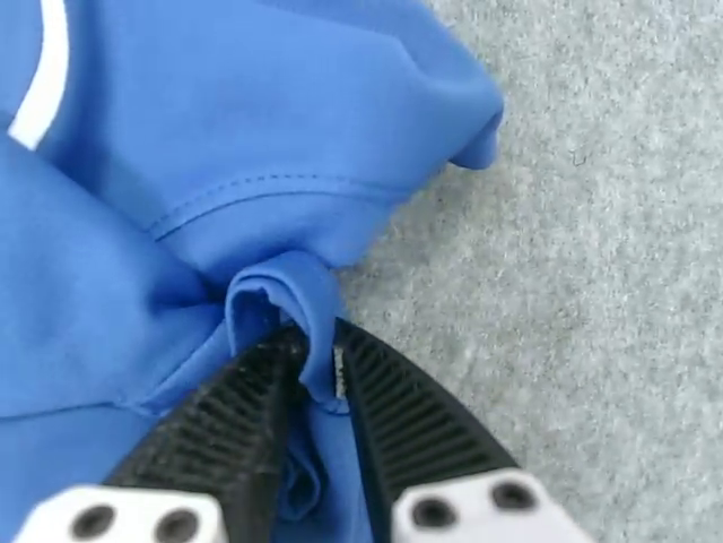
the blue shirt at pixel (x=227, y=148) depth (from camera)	12 centimetres.
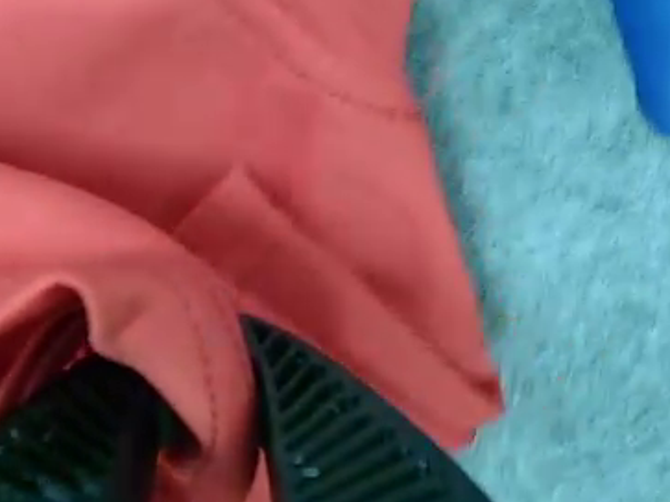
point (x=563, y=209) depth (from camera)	20 centimetres.
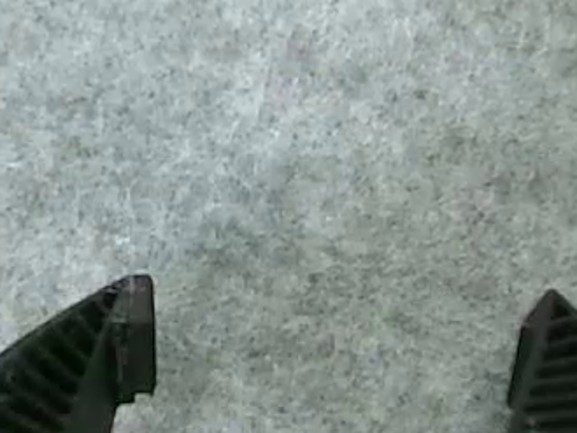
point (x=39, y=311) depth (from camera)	14 centimetres.
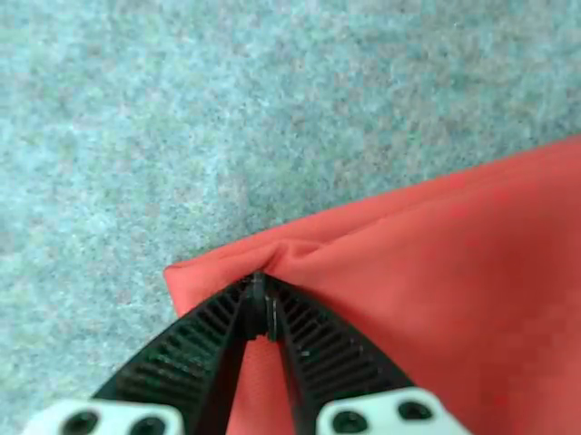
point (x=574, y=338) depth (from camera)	12 centimetres.
